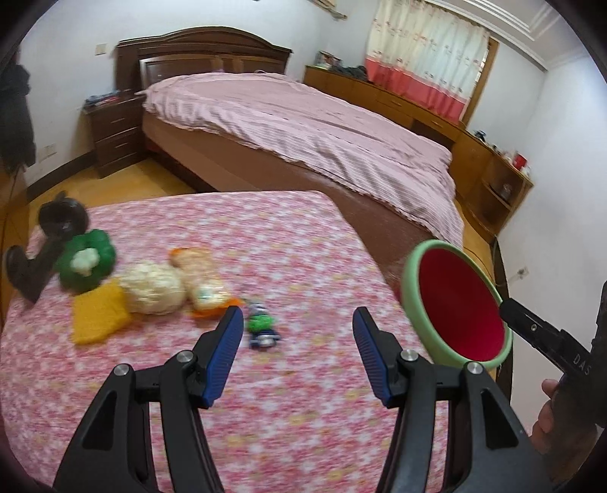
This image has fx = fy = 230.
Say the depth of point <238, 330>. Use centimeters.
Point <238, 330> sits 10.8 centimeters from the camera.
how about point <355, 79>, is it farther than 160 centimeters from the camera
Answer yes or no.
yes
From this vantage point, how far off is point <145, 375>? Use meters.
The depth of point <145, 375> is 0.064 meters.
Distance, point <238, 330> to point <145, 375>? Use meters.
distance from point <238, 330> to point <145, 375> is roughly 0.052 meters
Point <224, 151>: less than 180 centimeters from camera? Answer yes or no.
yes
